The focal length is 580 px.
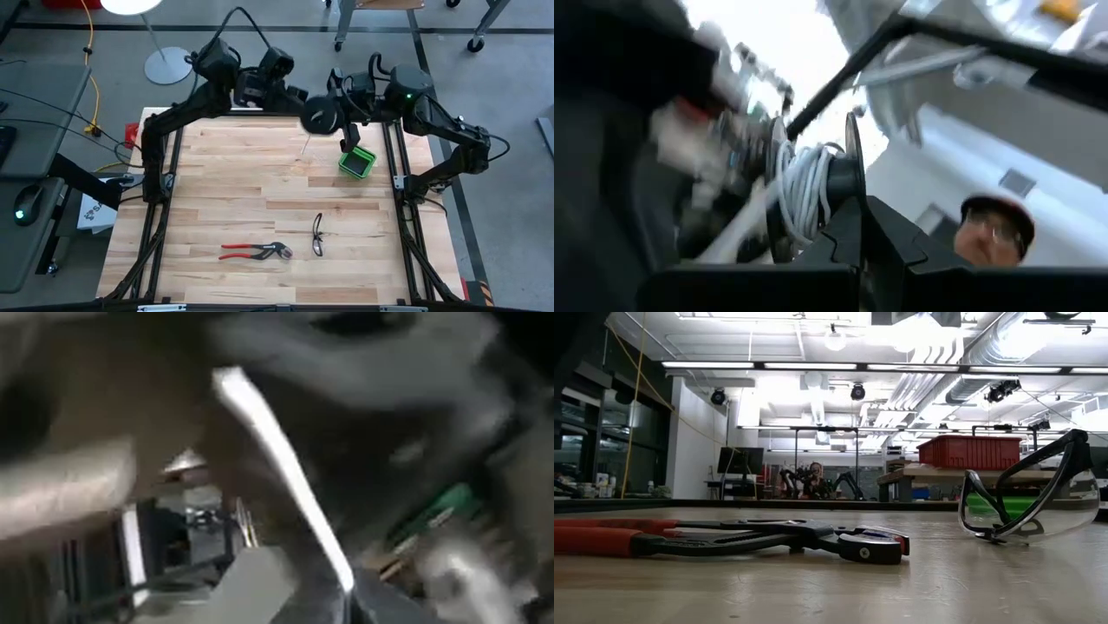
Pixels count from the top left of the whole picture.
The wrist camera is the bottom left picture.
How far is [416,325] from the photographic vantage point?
13.9 cm

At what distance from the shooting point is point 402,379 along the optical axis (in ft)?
0.396

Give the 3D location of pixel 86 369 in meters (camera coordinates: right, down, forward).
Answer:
(-0.031, -0.016, 0.094)

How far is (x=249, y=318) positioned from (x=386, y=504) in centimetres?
4.8

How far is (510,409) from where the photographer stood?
13.6 cm

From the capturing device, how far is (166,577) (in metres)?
3.468

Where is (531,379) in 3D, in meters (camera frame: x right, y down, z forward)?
(0.062, -0.021, 0.140)

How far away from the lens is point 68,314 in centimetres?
8.7

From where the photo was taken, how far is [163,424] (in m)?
0.107

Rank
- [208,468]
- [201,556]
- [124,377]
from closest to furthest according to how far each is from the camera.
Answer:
[124,377] < [208,468] < [201,556]

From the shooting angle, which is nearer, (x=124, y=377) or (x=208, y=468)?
(x=124, y=377)

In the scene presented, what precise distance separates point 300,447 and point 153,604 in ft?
11.805

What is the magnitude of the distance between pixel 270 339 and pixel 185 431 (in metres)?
0.025

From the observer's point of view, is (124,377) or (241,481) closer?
(124,377)

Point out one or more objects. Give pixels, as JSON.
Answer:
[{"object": "thin white cord", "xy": [305, 495]}]

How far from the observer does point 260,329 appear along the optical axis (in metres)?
0.117

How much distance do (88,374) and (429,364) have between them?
0.072 metres

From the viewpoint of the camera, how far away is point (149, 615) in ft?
11.383
